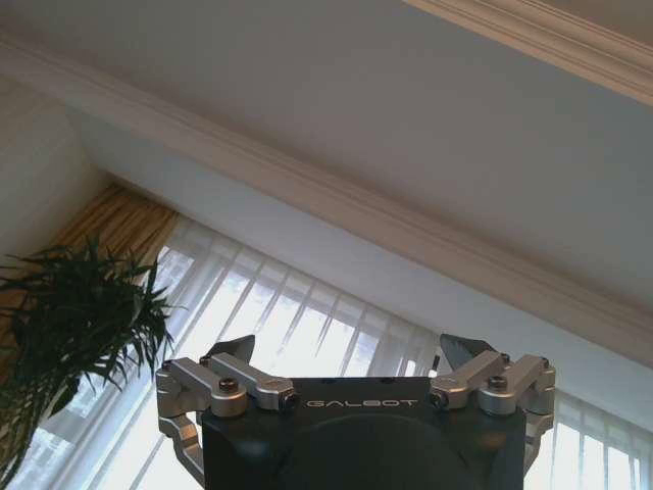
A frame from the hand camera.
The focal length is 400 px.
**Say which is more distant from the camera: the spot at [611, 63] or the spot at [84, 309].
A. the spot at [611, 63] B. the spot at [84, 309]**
B

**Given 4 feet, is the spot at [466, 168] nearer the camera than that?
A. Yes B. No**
B

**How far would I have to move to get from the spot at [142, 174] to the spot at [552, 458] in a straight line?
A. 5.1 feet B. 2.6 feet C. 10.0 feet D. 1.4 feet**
C

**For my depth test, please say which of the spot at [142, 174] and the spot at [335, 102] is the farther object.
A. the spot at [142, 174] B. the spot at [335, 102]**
A

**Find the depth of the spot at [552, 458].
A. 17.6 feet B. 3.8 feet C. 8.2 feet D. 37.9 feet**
C

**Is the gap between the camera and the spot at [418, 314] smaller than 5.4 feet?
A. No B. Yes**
A

